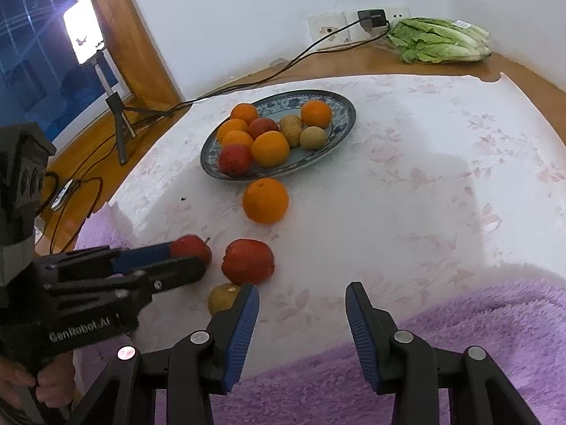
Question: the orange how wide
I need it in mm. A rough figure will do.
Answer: 36

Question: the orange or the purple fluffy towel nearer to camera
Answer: purple fluffy towel

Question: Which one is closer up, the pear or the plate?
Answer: pear

